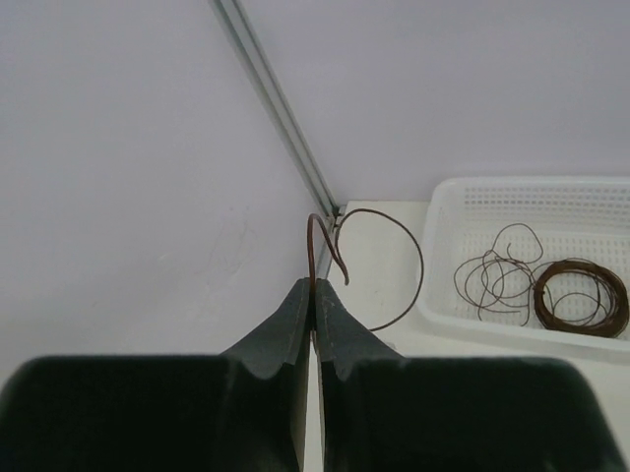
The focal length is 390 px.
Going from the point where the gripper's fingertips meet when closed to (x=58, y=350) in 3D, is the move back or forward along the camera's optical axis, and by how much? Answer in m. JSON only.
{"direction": "forward", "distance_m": 0.200}

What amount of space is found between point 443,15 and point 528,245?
1.303 feet

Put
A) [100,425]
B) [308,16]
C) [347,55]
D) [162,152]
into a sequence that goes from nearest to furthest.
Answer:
[100,425] → [162,152] → [308,16] → [347,55]

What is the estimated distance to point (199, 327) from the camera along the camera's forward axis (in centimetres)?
52.0

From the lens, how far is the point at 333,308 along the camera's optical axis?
0.109m

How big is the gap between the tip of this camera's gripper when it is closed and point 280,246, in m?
0.560

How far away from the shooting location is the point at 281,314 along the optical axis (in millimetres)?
104

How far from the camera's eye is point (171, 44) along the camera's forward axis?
451mm

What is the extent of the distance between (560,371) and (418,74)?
0.582 metres

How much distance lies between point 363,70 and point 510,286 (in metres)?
0.413

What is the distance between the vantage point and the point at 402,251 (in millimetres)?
741

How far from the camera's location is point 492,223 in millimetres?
690

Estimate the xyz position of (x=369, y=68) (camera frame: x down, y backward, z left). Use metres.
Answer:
(-0.252, -0.558, -0.076)

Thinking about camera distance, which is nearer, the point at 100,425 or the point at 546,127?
the point at 100,425

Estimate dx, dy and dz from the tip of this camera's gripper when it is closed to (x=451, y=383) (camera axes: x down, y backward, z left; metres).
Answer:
(-0.005, 0.117, -0.013)

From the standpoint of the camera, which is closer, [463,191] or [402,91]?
[402,91]

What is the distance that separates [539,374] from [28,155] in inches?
15.60

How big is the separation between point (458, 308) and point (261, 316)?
1.086 ft

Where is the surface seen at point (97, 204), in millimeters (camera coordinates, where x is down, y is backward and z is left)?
(-38, -379, 217)

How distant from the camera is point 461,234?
2.305ft

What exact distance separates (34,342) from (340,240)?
563 mm

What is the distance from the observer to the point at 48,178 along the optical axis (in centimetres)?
33.5

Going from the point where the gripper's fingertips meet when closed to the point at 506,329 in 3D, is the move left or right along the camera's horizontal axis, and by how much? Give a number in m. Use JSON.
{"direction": "right", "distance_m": 0.251}

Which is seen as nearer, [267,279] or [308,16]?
[308,16]

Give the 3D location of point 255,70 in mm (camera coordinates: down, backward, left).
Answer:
(-264, -590, 95)

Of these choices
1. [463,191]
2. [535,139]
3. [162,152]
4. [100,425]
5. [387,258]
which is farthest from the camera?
[387,258]

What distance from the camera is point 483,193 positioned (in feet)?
2.157
